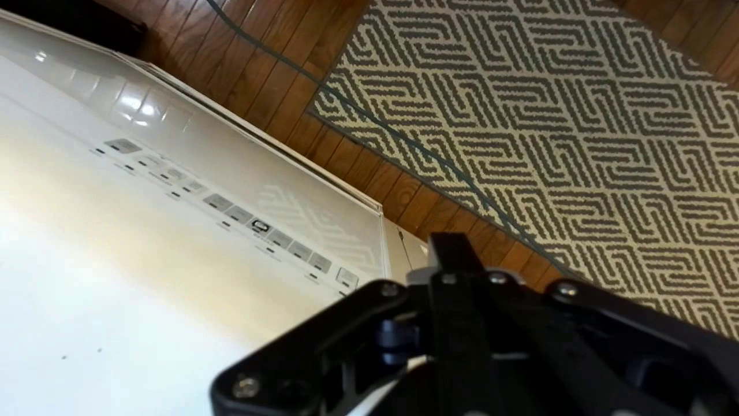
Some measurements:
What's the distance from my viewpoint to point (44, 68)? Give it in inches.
Estimated at 14.8 inches.
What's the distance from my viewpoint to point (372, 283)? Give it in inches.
Estimated at 4.8 inches.
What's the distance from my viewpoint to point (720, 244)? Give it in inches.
Estimated at 43.2 inches.
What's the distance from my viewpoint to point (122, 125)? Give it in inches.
Estimated at 14.2 inches.
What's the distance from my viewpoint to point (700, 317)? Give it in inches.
Estimated at 44.5 inches.
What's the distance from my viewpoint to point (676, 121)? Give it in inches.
Estimated at 41.4 inches.
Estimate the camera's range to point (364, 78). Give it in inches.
Around 40.7 inches.
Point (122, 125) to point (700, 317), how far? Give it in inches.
I get 54.3 inches.
